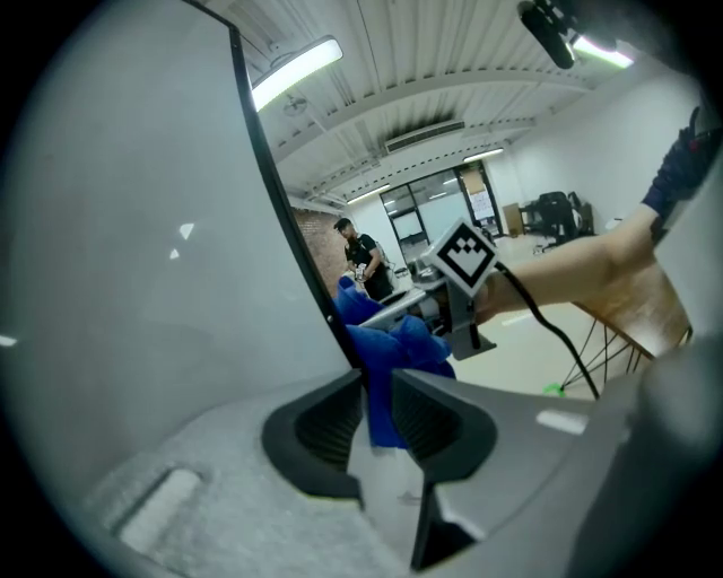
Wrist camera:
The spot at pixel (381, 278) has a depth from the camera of 220.7 centimetres.
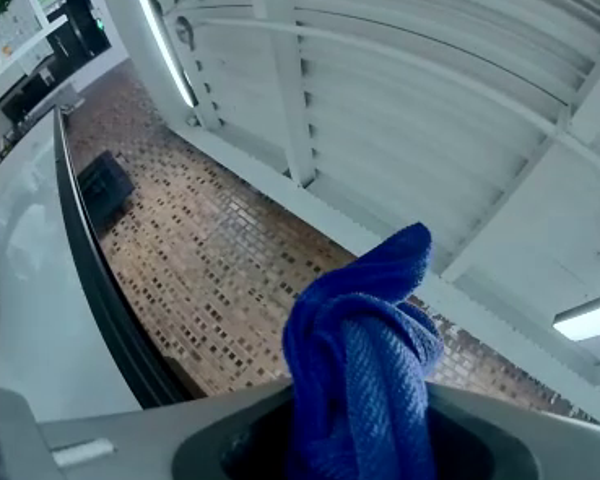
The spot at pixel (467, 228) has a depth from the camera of 132.9 centimetres.
